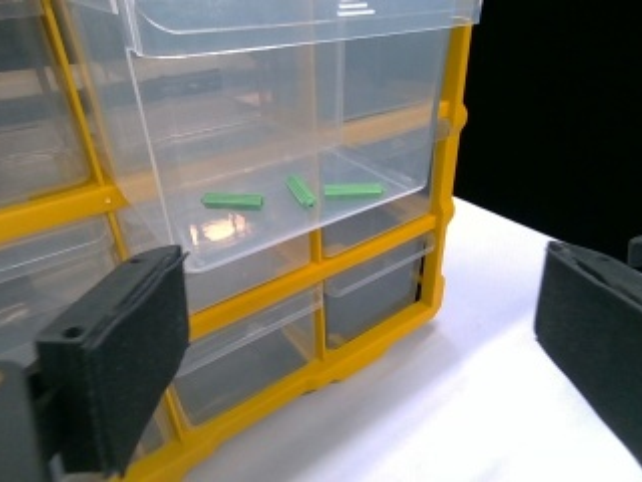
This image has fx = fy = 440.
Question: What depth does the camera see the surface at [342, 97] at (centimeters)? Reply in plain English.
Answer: Along the camera's viewing axis, the surface at [342, 97] is 15.2 cm out.

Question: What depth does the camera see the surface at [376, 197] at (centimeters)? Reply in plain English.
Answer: Along the camera's viewing axis, the surface at [376, 197] is 18.1 cm out.

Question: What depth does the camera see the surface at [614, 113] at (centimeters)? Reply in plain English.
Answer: Along the camera's viewing axis, the surface at [614, 113] is 88.2 cm out.

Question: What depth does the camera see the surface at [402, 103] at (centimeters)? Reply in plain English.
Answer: Along the camera's viewing axis, the surface at [402, 103] is 16.9 cm out.

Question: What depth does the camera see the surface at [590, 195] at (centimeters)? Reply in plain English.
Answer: Along the camera's viewing axis, the surface at [590, 195] is 98.0 cm out.

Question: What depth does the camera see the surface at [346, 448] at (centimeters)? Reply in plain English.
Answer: Along the camera's viewing axis, the surface at [346, 448] is 31.7 cm out.

